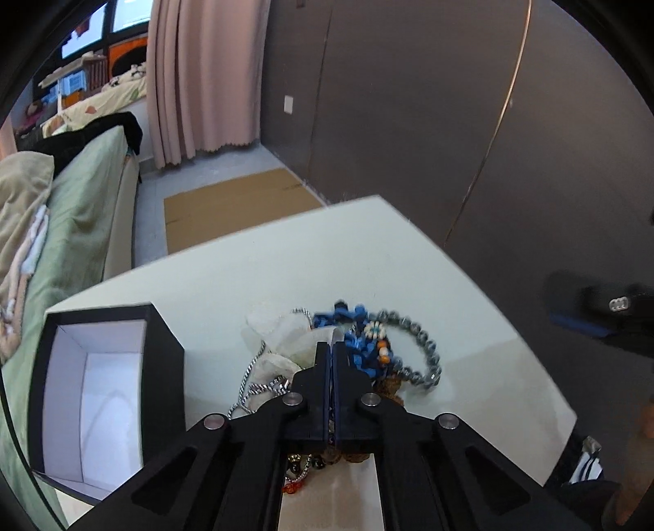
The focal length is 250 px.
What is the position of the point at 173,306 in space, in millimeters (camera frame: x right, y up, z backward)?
(-128, -19, -178)

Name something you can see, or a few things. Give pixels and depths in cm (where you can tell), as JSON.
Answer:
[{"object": "crumpled translucent bag", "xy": [282, 334], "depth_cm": 15.7}, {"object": "silver chain", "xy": [256, 390]}, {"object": "black box", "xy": [102, 392]}, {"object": "white desk", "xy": [368, 253], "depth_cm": 24.1}, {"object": "grey bead bracelet", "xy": [425, 347]}, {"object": "blue knotted strand", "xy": [355, 326]}]

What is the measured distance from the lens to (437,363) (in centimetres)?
17.1

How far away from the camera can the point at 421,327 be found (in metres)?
0.19

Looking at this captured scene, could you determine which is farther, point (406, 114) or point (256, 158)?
point (256, 158)

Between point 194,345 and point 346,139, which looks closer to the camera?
point 194,345

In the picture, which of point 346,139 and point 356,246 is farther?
point 346,139

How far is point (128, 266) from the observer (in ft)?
1.87

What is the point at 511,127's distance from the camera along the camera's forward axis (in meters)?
0.34

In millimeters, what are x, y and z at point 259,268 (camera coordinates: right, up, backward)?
(-61, 13, -215)

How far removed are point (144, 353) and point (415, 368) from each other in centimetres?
17.5

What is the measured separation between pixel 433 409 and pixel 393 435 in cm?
11.6

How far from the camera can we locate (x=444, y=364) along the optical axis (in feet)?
0.57

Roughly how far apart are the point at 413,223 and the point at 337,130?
0.47 metres

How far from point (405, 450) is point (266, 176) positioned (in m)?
1.33

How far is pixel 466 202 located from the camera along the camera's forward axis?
0.53 meters

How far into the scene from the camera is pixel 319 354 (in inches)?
4.33

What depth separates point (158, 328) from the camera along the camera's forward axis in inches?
4.70
